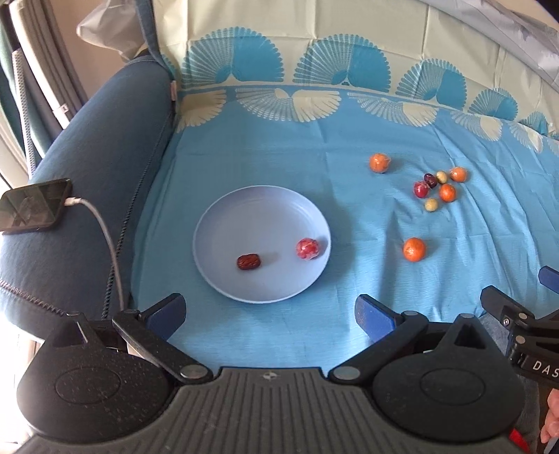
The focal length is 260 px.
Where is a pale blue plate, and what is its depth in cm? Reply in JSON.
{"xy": [224, 224], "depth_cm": 39.1}
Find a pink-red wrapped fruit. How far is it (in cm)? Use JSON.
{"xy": [307, 248], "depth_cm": 34.5}
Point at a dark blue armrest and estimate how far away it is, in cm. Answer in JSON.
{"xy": [101, 140], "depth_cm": 33.4}
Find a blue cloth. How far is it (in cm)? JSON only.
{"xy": [266, 157], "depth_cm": 48.5}
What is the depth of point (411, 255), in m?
0.345
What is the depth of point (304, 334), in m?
0.312
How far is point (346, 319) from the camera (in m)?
0.318
